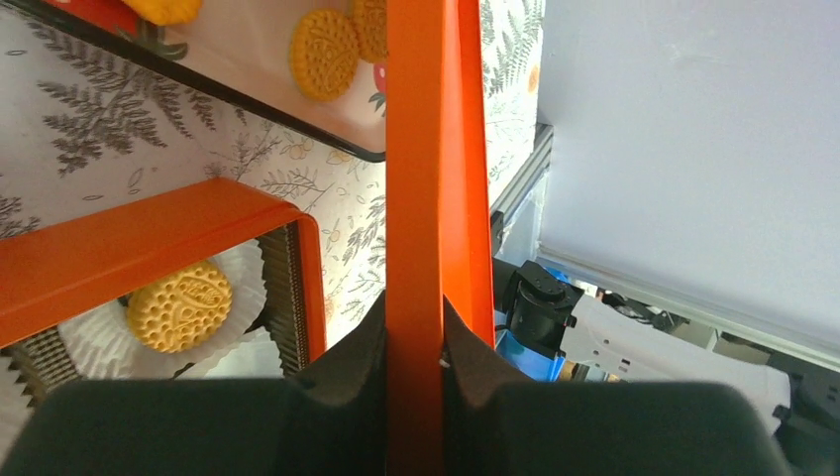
Left or right of the claw is the tray at 223,54? Left.
Is the tray at 223,54 still farther away than 20 centimetres along the line the tool tip is pointing? No.
